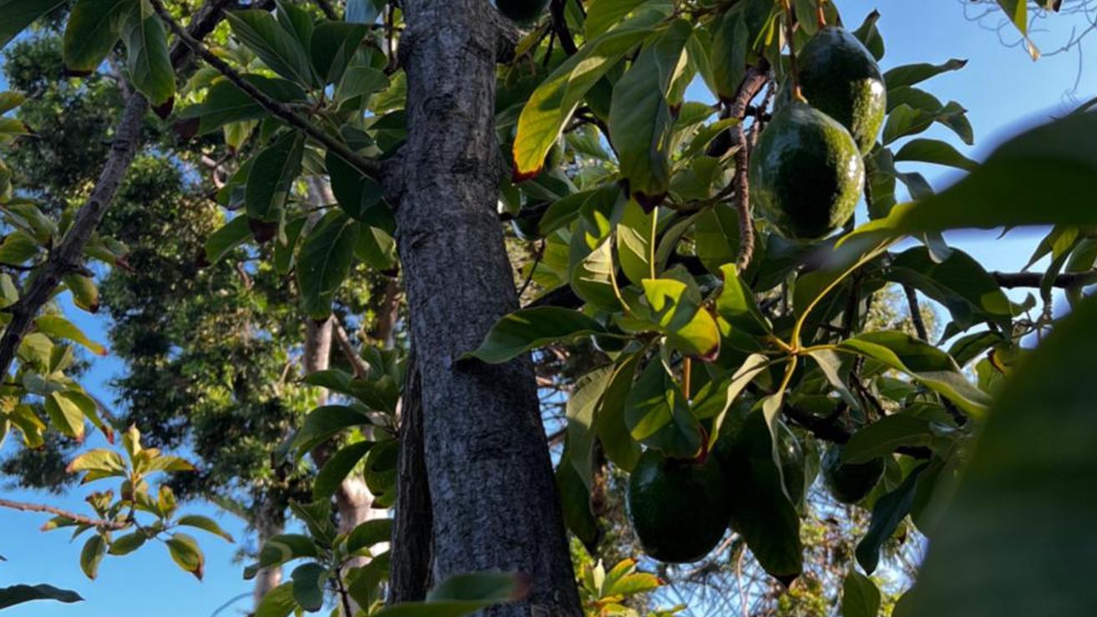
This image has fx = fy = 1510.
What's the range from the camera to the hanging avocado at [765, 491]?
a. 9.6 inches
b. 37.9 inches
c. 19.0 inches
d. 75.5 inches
b

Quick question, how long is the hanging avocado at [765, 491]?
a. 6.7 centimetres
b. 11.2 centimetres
b

